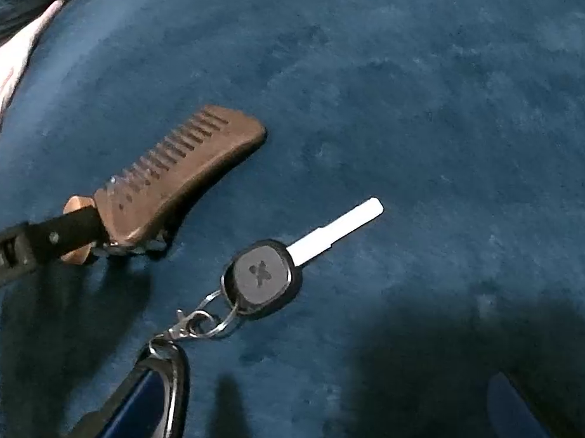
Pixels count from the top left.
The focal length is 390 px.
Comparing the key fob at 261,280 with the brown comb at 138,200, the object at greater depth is the brown comb.
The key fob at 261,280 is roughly 3.1 centimeters across.
